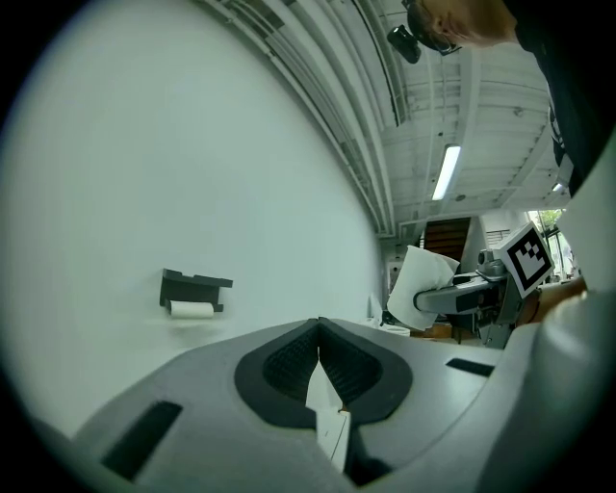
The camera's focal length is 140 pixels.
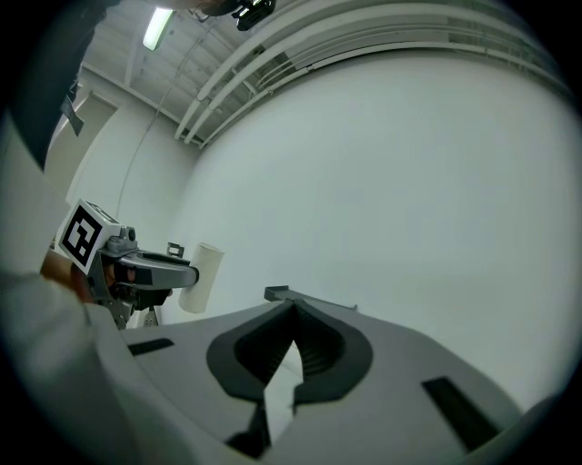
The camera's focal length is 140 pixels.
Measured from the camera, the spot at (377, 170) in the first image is 176 cm away.
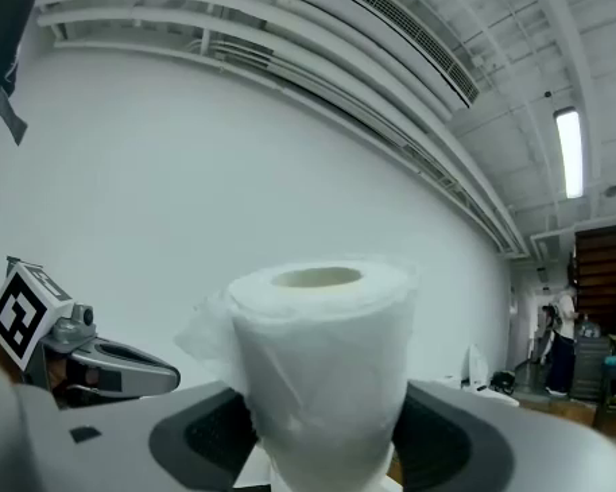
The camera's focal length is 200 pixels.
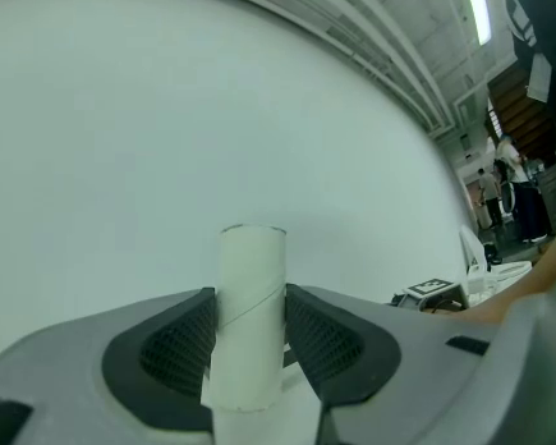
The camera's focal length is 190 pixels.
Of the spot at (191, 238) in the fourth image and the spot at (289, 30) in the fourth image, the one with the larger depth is the spot at (289, 30) in the fourth image.
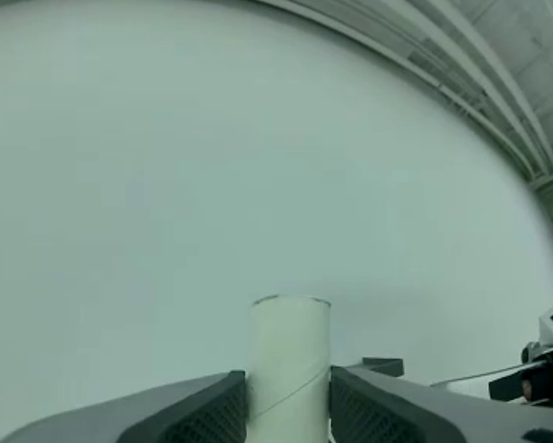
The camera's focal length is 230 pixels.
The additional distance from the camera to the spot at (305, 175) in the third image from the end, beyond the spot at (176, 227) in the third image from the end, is 40 cm.
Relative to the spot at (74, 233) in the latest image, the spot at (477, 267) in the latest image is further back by 37 cm.
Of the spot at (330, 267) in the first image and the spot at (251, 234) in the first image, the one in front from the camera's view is the spot at (251, 234) in the first image.
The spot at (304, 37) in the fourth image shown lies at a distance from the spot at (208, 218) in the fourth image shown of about 152 cm.
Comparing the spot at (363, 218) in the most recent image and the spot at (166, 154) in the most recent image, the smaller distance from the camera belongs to the spot at (166, 154) in the most recent image.
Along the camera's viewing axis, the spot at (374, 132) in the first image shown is 118 cm out.
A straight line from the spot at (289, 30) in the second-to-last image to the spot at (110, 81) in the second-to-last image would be 129 cm long.
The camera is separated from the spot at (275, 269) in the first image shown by 65 cm.
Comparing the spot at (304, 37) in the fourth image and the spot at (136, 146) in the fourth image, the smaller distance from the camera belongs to the spot at (136, 146) in the fourth image.
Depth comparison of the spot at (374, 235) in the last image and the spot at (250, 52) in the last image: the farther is the spot at (250, 52) in the last image.
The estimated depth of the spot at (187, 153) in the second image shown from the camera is 171 cm.
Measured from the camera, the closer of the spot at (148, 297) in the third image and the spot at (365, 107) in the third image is the spot at (148, 297) in the third image.
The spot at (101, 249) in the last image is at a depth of 28 cm.
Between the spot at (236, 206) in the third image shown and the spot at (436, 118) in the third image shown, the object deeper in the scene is the spot at (436, 118) in the third image shown.
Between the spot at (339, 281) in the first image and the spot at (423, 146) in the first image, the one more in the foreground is the spot at (339, 281) in the first image.
